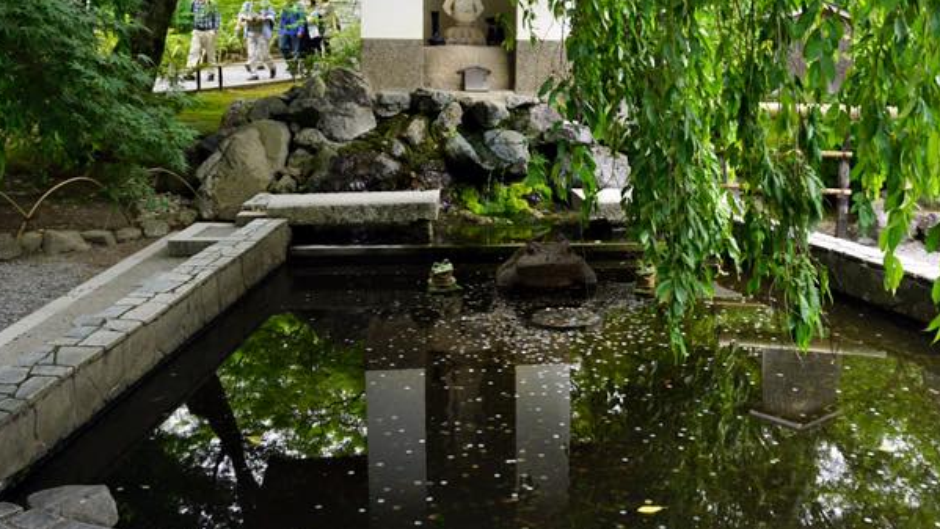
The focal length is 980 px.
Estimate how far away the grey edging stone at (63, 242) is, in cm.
765.2
